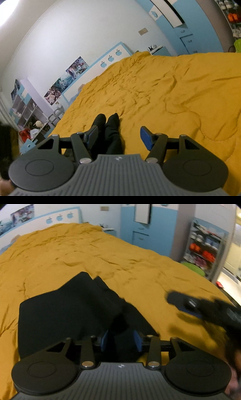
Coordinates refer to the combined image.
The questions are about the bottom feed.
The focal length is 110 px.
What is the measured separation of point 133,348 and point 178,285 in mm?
235

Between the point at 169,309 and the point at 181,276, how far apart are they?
0.172m

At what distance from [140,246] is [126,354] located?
186.3 centimetres

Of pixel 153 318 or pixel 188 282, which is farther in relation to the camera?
pixel 188 282

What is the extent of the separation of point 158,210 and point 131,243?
0.840m

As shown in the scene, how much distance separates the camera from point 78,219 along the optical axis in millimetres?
1283

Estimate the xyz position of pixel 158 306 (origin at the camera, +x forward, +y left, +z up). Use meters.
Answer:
(0.223, -0.077, -0.005)

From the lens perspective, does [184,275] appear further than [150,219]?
No

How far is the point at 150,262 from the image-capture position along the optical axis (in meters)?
0.391

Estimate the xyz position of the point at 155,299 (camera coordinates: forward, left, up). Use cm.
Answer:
(23.6, -7.4, 1.0)

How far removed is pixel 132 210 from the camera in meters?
1.360

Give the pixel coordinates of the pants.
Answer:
[68, 309]

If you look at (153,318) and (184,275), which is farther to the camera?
(184,275)

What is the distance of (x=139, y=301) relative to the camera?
23.5 cm

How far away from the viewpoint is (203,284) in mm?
296

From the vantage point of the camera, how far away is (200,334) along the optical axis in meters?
0.167

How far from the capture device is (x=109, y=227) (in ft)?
5.612

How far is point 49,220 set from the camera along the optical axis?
1.030m
